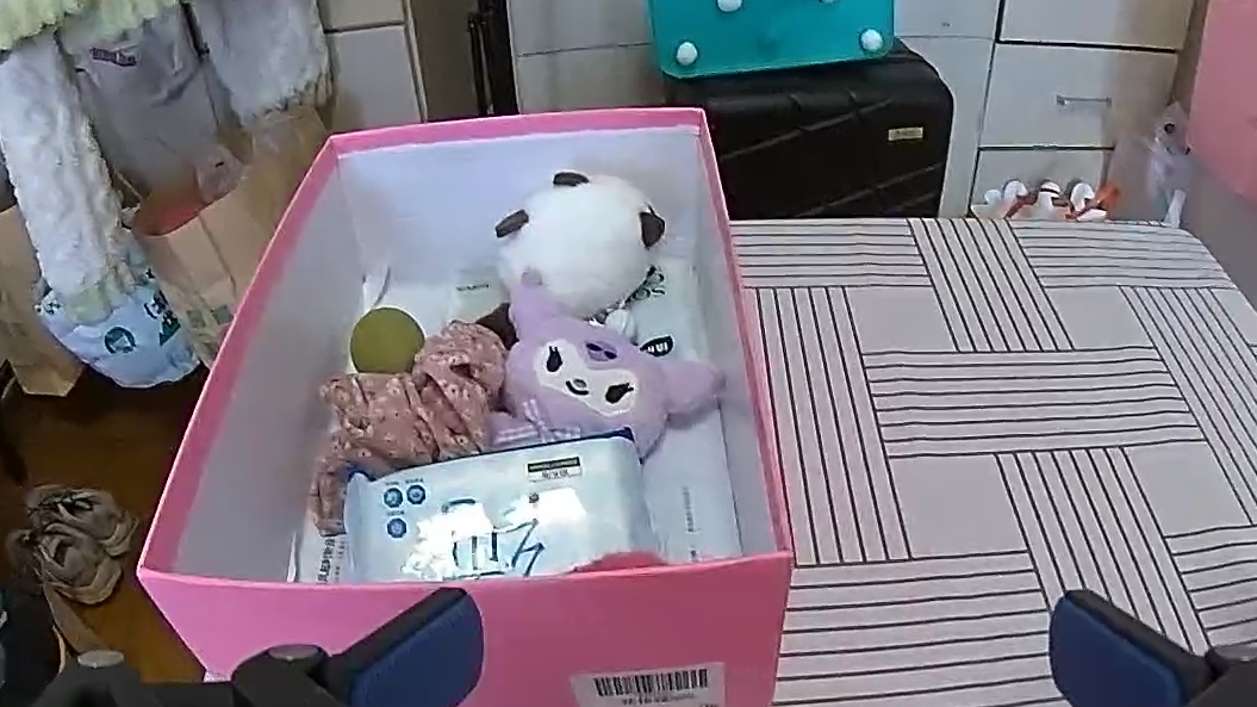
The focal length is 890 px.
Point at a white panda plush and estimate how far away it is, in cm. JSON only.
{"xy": [589, 234], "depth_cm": 41.6}
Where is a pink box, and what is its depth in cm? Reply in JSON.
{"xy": [391, 202], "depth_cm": 45.6}
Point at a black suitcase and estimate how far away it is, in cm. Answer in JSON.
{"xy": [834, 136], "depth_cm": 106.2}
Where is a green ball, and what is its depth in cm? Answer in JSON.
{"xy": [384, 341], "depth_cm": 42.3}
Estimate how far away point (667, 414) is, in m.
0.43
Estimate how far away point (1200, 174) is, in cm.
126.7
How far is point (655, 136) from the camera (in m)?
0.45
